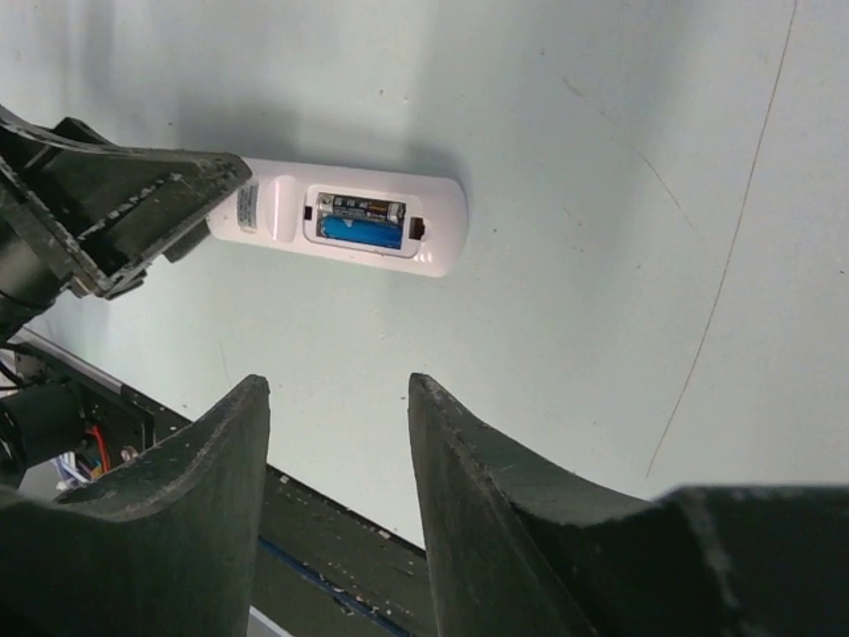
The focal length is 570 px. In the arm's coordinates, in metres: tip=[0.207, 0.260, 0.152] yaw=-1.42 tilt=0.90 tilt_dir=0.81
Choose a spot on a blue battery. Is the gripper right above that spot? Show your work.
Blue battery: pixel (357, 231)
Where the gripper would land: (528, 305)
Offset right in the image ≈ -0.077 m
Offset up in the image ≈ 0.032 m
Image right, in the arm's axes = (cos(yaw), sin(yaw)) = (cos(-1.42), sin(-1.42)) = (0.150, -0.989)
Image up, in the arm's axes = (-sin(yaw), cos(yaw)) = (0.989, 0.150)
Move = offset right * image right + offset up * image up = -0.077 * (0.150, -0.989) + 0.032 * (0.989, 0.150) = (0.020, 0.081) m
Target = tip + move = (0.207, 0.260) + (0.020, 0.081) = (0.227, 0.341) m
Length of the move = sqrt(0.020^2 + 0.081^2) = 0.083 m
Lined up (within 0.02 m)? 0.083 >= 0.02, so no
